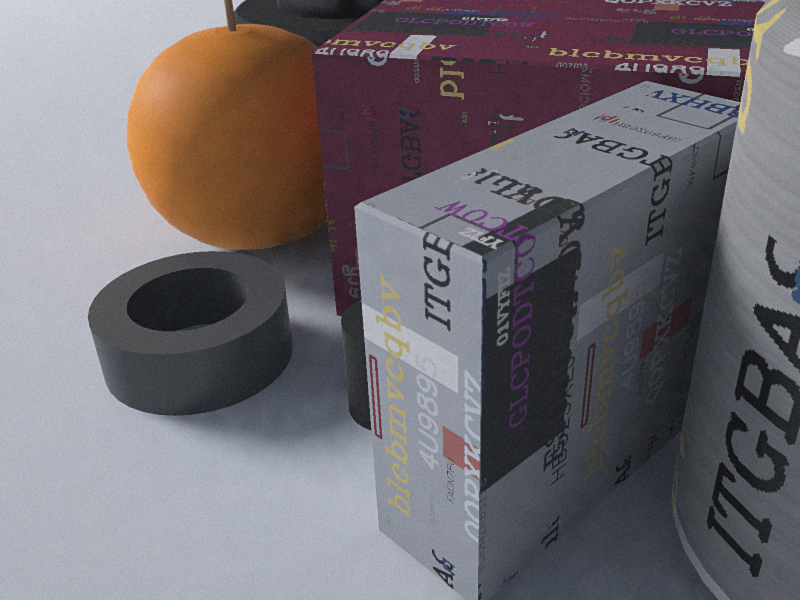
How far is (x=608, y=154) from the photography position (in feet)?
0.489

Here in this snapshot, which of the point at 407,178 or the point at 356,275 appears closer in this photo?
the point at 407,178

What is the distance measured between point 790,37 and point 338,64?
11.7 cm

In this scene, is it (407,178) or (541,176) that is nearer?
(541,176)

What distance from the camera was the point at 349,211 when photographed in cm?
22.7

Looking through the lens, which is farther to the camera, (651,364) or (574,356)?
(651,364)

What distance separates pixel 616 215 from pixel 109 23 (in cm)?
51.5

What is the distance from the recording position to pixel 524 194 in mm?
136

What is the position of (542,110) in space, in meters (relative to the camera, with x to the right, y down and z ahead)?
(0.033, -0.044, 0.196)

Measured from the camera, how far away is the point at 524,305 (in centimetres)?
13.1

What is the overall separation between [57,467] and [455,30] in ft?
0.477

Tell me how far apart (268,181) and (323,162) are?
0.031 meters

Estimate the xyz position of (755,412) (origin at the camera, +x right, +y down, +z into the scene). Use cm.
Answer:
(5.5, 1.8, 13.1)

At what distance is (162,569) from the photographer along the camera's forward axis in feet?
0.561

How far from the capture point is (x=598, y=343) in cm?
15.3

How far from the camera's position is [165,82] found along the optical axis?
0.247 metres

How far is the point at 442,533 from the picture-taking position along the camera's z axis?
15.7cm

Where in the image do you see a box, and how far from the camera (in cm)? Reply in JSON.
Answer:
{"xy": [537, 324], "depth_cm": 13.6}
